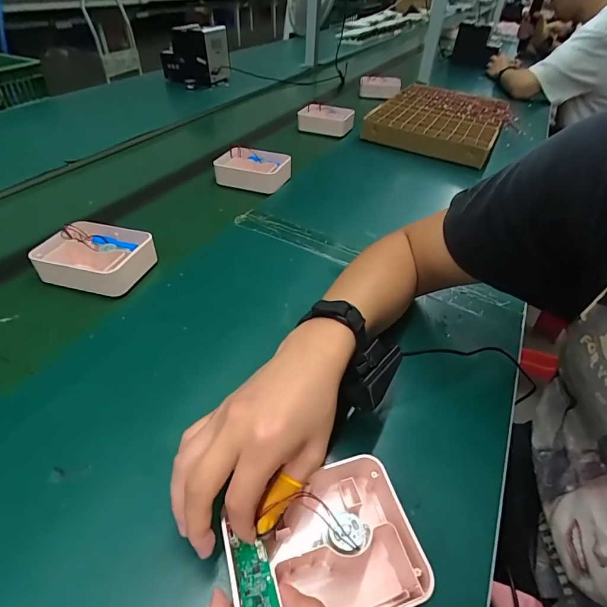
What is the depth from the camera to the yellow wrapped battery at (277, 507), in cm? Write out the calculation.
Edge pixels: (297, 481), (257, 536)
Physical size across the line of sight ≈ 4.7 cm
Apparent size = sqrt((297 - 257)^2 + (536 - 481)^2) = 68 px
Focal length ≈ 390 px
Distance = focal length * physical size / apparent size = 390 * 4.7 / 68 = 27.0 cm
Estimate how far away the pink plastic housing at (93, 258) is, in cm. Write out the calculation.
Edge pixels: (34, 248), (151, 268)
Physical size across the line of sight ≈ 16.0 cm
Apparent size = sqrt((151 - 34)^2 + (268 - 248)^2) = 119 px
Distance = focal length * physical size / apparent size = 390 * 16.0 / 119 = 52.4 cm
